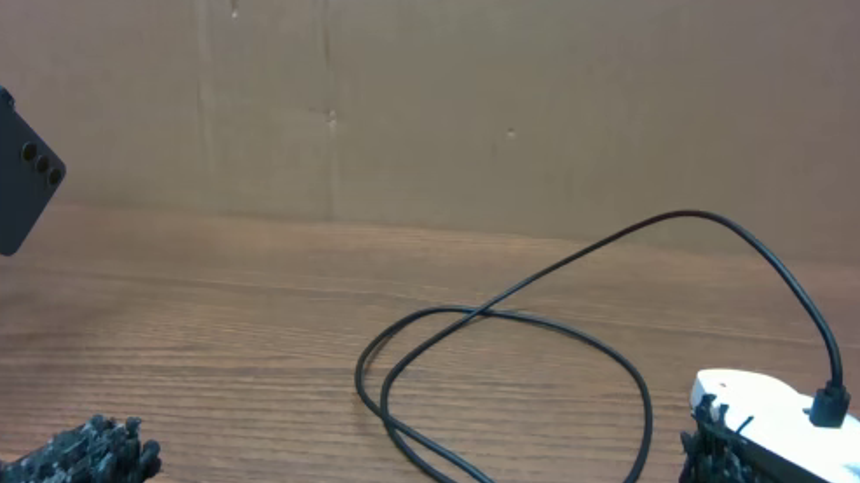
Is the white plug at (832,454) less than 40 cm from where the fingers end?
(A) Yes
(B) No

A

